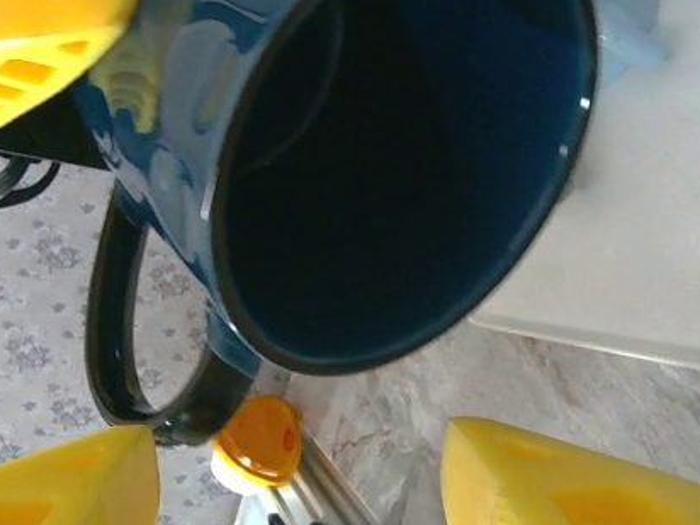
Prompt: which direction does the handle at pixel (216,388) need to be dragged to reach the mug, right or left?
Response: right

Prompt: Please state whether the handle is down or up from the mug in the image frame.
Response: down

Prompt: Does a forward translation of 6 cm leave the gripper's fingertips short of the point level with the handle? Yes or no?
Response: No.

